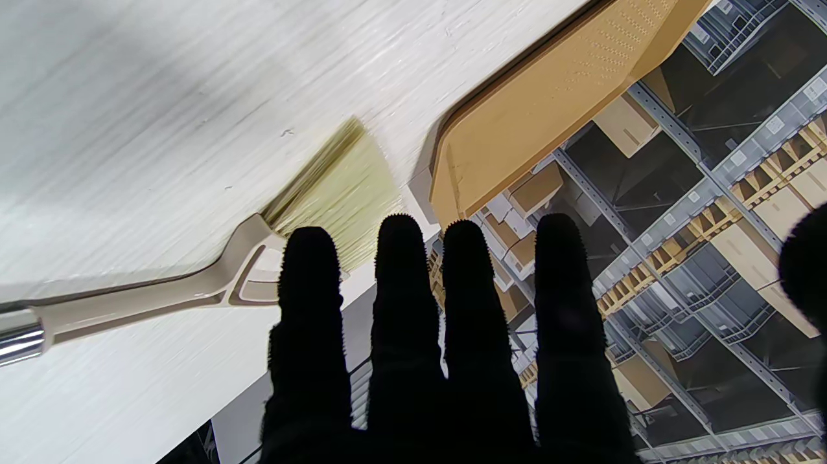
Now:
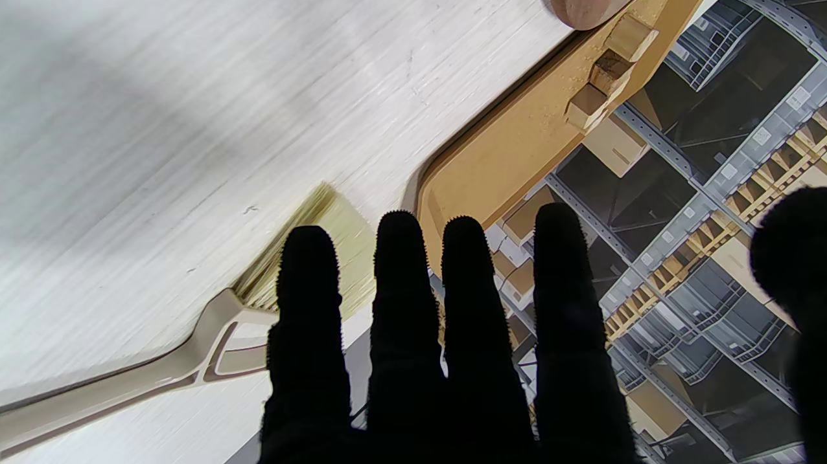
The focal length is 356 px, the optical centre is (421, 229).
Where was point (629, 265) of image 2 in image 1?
[629, 244]
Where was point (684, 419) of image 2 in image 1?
[668, 392]
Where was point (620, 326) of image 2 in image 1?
[615, 302]
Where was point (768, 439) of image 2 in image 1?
[747, 416]
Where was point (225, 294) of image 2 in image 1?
[255, 219]
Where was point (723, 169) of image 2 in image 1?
[733, 156]
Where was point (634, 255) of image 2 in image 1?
[635, 235]
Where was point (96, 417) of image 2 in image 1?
[134, 318]
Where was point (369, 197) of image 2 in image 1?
[392, 140]
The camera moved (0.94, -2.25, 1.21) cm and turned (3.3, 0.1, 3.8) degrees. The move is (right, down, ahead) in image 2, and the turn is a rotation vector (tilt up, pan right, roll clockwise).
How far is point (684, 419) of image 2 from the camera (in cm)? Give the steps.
Same point in image 1: (668, 392)
Lens distortion: small
With the camera's turn undone = (668, 392) rotated by (-3.3, -0.1, -3.8) degrees = (685, 400)
Parallax in y = 400 - 419 = -19 px
Pixels from centre = 400 - 229 = 171 px
Depth = (focal length * move down - pixels from centre * move ahead) / parallax = (356 * (-2.25) - 171 * 1.21) / (-19) = (-801 - 206.91) / (-19) = -1007.91 / (-19) = 53.0 cm
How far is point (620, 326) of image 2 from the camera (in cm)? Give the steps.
Same point in image 1: (615, 302)
Lens distortion: small
With the camera's turn undone = (615, 302) rotated by (-3.3, -0.1, -3.8) degrees = (622, 310)
Parallax in y = 310 - 326 = -16 px
Pixels from centre = 310 - 229 = 81 px
Depth = (focal length * move down - pixels from centre * move ahead) / parallax = (356 * (-2.25) - 81 * 1.21) / (-16) = (-801 - 98.01) / (-16) = -899.01 / (-16) = 56.2 cm
